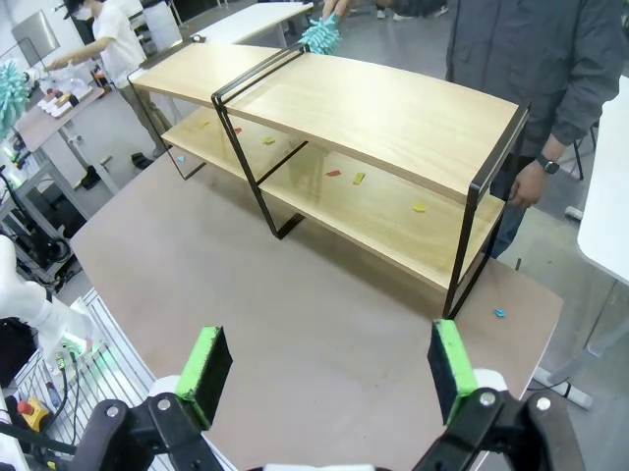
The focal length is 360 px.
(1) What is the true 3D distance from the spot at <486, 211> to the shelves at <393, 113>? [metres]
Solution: about 0.230 m
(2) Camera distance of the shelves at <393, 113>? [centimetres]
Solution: about 41.9 cm
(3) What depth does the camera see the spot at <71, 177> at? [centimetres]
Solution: about 275.5 cm
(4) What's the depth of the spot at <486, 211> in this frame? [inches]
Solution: about 20.4 in
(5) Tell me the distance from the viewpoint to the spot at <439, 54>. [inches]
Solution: about 110.3 in
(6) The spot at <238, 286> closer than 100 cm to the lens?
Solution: yes
